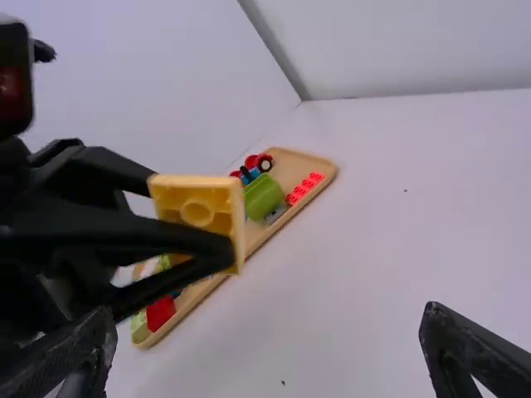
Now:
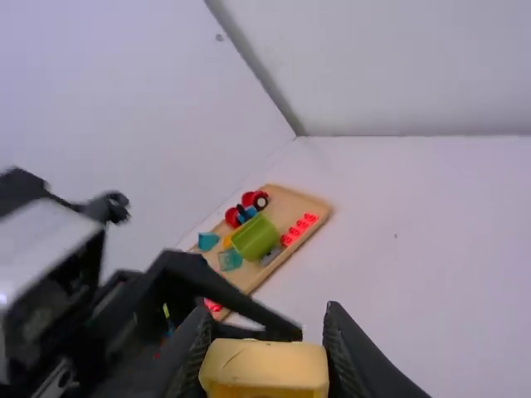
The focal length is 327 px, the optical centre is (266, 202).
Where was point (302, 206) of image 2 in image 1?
[308, 167]
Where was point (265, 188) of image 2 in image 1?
[269, 152]
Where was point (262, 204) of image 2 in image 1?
[266, 166]
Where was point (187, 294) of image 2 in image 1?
moved
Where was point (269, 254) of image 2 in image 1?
[273, 213]
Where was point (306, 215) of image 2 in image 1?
[312, 175]
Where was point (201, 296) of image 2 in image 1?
moved
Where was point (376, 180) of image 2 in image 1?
[384, 138]
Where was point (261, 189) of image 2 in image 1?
[266, 152]
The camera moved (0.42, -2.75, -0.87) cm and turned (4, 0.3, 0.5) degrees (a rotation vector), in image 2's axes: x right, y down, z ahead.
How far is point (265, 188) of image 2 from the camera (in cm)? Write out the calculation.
Match in image 1: (269, 152)
Lens distortion: small
With the camera's turn undone = (269, 152) rotated by (-4, -0.3, -0.5) degrees = (267, 175)
Shift in y = 175 − 188 = -13 px
Pixels from centre = 175 − 202 = -27 px
Depth = (focal length × move down − pixels from centre × move ahead) / shift = (327 × (-2.75) − (-27) × (-0.87)) / (-13) = (-899.25 − 23.49) / (-13) = -922.74 / (-13) = 71.0 cm
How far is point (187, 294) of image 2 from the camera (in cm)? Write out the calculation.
Match in image 1: it moved, so can't triangulate
Depth ≈ 17.5 cm
